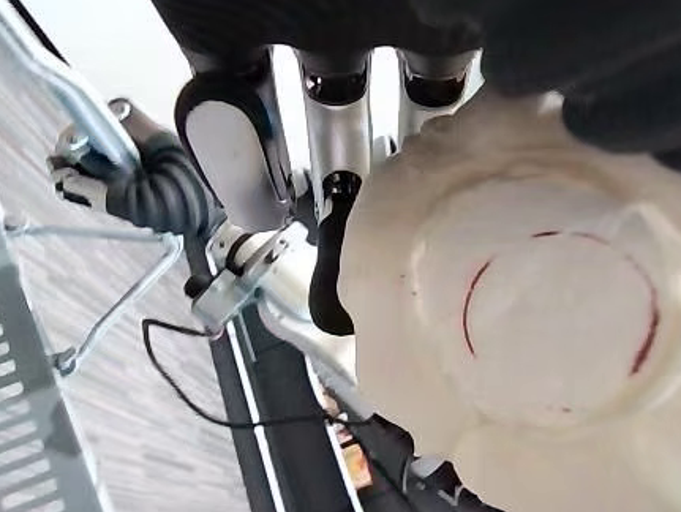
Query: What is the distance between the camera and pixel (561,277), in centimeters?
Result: Approx. 7 centimeters
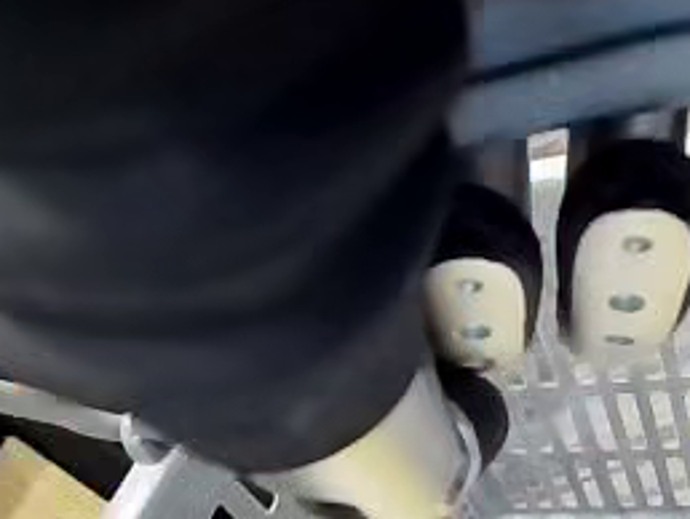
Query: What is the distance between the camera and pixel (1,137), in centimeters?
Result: Approx. 5 centimeters
